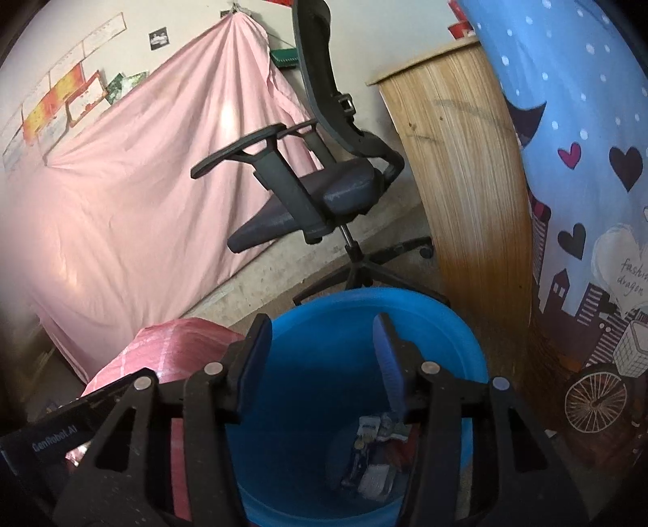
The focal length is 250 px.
sensor-to-point at 412,108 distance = 0.424 m
distance camera to the point at 197,70 = 0.787 m
the point at 314,159 depth (from camera) = 1.073 m
